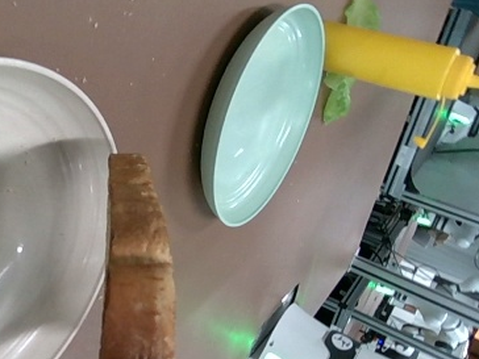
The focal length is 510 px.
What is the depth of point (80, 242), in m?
0.309
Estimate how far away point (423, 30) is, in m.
1.046
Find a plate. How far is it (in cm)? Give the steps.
Pixel: (265, 97)
Endpoints: (218, 217), (303, 4)
Size in the image = sqrt((303 - 218)^2 + (217 - 4)^2) = 229 px
Physical size ≈ 19.3 cm
Depth = focal length * physical size / size in the image = 510 * 19.3 / 229 = 43.0 cm
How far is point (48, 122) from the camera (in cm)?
25.5
